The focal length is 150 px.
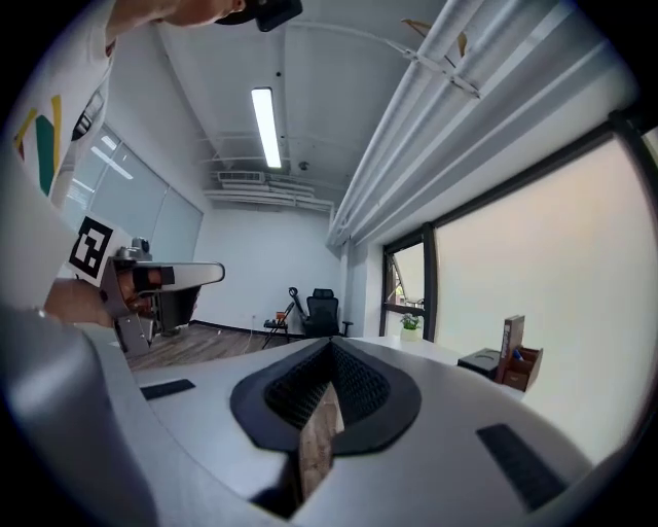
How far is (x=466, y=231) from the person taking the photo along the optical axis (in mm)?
1022

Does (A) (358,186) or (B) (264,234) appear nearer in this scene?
(A) (358,186)

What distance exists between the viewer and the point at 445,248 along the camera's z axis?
1.227m

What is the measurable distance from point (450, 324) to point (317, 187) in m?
3.072

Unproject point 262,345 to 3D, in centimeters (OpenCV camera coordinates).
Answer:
(-114.7, 138.5, 228.9)

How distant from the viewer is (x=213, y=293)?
2658mm

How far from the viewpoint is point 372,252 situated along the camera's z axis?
221.2 cm

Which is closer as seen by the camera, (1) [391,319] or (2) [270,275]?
(1) [391,319]

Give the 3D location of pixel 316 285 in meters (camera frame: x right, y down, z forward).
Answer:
(-0.308, 0.465, 2.999)

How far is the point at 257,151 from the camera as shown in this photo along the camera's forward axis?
2.302 meters

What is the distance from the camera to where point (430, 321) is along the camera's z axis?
119.2 cm

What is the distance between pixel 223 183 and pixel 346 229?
2467 mm

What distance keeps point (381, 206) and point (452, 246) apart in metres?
0.841

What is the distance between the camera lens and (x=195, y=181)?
2.125 m

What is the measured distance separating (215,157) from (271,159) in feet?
5.269

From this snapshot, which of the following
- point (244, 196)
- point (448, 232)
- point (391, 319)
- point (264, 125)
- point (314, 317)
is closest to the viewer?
point (448, 232)

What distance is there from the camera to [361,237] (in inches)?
99.43
